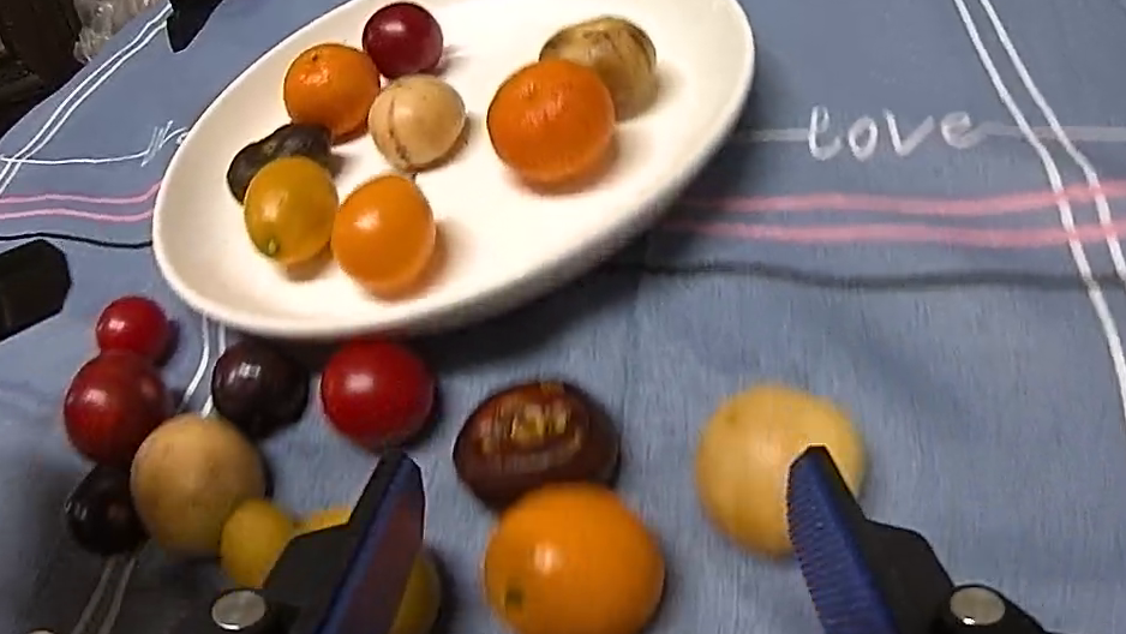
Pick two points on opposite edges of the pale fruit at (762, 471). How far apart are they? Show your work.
Physical size: about 3.7 cm
Opposite edges: (711, 519), (835, 406)
Size in the image = sqrt((835 - 711)^2 + (519 - 406)^2) = 168 px
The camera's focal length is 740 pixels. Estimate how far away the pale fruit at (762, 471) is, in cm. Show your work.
Distance from the camera = focal length * physical size / size in the image = 740 * 3.7 / 168 = 16.3 cm
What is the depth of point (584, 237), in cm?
20.1
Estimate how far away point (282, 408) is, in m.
0.213
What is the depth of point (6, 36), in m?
1.146
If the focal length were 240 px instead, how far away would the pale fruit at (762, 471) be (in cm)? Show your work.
Distance from the camera = focal length * physical size / size in the image = 240 * 3.7 / 168 = 5.3 cm
